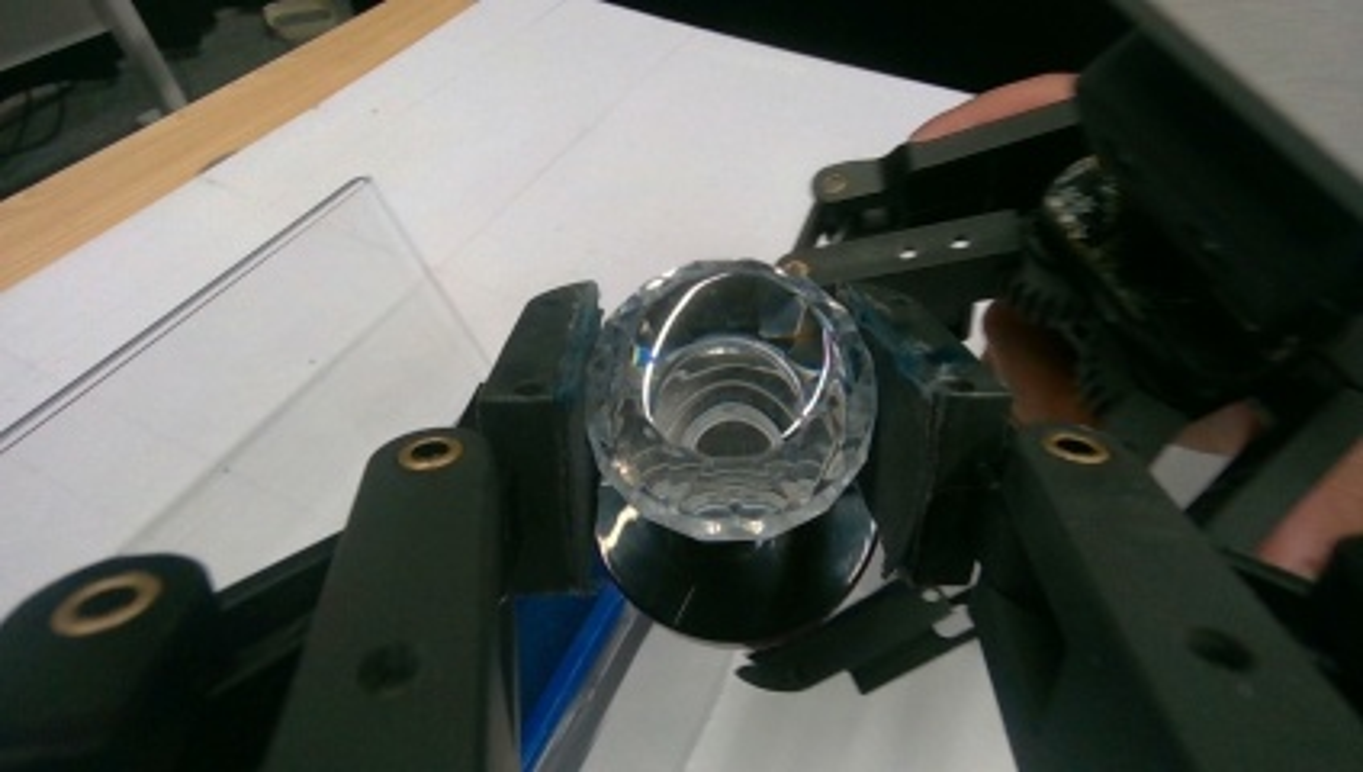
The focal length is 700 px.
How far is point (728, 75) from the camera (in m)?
0.438
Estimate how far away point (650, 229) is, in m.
0.339
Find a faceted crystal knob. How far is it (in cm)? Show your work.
Location: (731, 377)
Edges: (729, 262), (729, 538)
Size in pixels = 538 - 262 = 276 px
Actual size: about 3.7 cm
Distance = focal length * actual size / size in pixels = 700 * 3.7 / 276 = 9.4 cm
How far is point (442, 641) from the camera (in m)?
0.053
